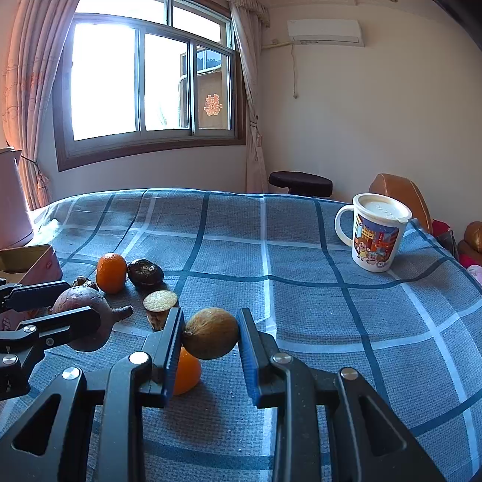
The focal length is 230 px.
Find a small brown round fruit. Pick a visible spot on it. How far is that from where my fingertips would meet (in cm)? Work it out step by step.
Where the fingertips would meet: at (209, 318), depth ~ 12.9 cm
Small brown round fruit: at (212, 332), depth ~ 10.0 cm
Ahead = object depth - fingertip depth = 10.0 - 12.9 = -2.9 cm
Right of the fingertips ~ 0.1 cm
Down from the fingertips ~ -0.1 cm
Total distance = sqrt(ahead**2 + right**2 + down**2) = sqrt((-2.9)**2 + 0.1**2 + (-0.1)**2) = 2.9 cm
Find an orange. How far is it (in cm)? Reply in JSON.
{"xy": [111, 271], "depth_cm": 24.0}
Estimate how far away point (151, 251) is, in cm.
33.5
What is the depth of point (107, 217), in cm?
42.1
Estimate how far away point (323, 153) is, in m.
1.948
